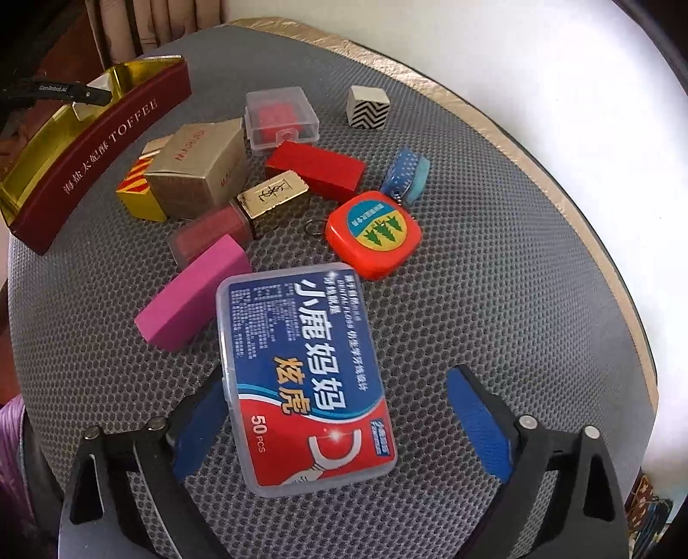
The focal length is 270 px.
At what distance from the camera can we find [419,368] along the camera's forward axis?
0.140 metres

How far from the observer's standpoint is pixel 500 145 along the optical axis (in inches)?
9.51

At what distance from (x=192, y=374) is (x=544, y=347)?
0.789 feet

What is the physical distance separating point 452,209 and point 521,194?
0.111m

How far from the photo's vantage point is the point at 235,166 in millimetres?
137

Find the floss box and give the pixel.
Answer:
[300, 379]

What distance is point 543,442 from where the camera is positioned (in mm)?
53

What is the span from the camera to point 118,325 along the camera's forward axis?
0.388 ft

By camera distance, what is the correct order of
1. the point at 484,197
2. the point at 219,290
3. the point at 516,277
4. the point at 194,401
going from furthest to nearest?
1. the point at 484,197
2. the point at 516,277
3. the point at 219,290
4. the point at 194,401

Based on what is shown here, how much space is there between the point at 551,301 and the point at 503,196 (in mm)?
107

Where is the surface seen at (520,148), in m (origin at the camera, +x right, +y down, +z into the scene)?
(0.245, -0.197, 0.262)

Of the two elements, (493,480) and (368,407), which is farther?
(493,480)

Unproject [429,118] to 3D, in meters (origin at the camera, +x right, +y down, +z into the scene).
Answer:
(0.095, -0.188, 0.231)

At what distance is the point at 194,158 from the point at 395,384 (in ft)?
0.540

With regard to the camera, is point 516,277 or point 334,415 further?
point 516,277

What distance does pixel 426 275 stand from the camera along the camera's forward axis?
0.533 feet

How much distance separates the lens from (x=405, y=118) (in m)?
0.221

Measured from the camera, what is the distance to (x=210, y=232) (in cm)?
12.3
